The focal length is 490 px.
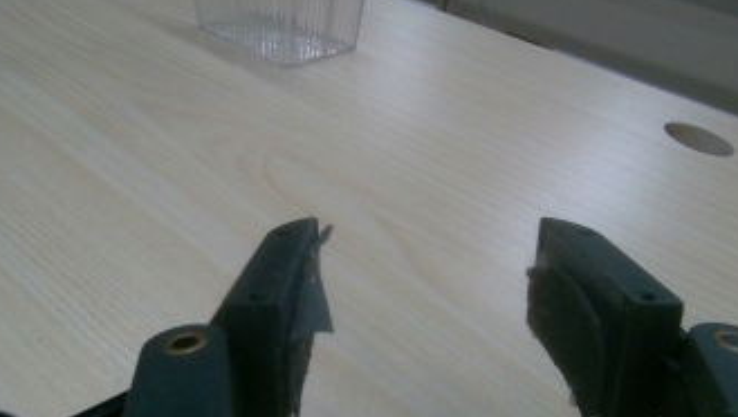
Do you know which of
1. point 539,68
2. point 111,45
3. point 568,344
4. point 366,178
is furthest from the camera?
point 539,68

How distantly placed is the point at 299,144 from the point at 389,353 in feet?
0.457

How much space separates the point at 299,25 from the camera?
33.5 cm

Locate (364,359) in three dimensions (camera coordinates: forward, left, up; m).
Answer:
(0.164, 0.001, -0.051)

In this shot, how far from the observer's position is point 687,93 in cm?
144.7

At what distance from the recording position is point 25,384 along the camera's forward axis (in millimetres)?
143

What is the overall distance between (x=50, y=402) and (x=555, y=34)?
5.698ft

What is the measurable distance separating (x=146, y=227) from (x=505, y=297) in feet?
0.490

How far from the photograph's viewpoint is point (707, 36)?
1351 millimetres

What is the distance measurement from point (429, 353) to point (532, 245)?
86 mm

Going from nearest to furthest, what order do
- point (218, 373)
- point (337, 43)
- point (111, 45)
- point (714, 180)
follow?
point (218, 373), point (714, 180), point (111, 45), point (337, 43)

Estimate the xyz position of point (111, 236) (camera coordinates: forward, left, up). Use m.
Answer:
(0.195, 0.102, -0.011)

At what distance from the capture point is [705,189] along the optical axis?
0.295 meters

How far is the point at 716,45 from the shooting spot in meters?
1.347

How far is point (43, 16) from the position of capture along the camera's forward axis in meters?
0.356

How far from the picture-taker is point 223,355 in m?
0.065

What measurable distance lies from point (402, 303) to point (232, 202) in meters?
0.090

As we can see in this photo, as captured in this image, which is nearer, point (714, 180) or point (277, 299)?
point (277, 299)

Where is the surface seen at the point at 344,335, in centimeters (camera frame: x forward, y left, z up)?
(17.2, 0.9, -4.5)

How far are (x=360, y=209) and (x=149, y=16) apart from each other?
0.270 meters

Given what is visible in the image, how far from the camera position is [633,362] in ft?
0.228

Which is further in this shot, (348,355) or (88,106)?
(88,106)
